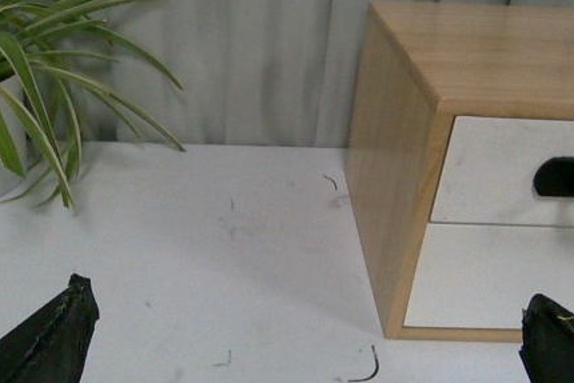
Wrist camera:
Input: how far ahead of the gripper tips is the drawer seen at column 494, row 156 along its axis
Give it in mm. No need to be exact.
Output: around 219 millimetres
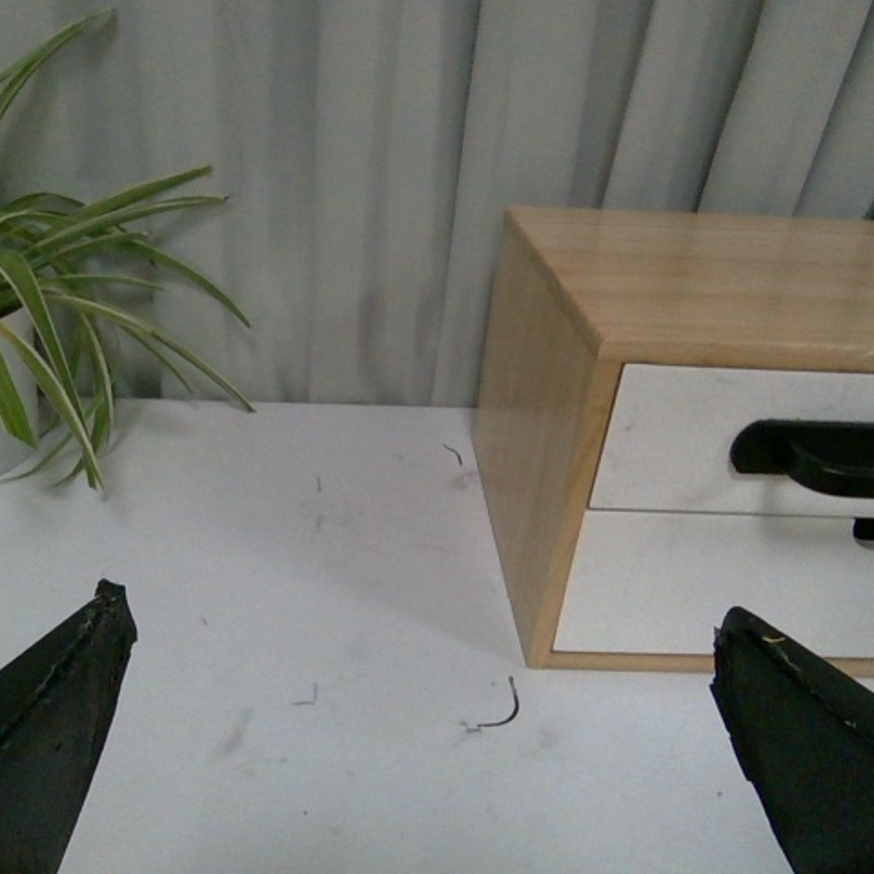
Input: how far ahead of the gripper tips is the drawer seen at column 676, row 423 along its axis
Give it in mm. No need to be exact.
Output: around 219 millimetres
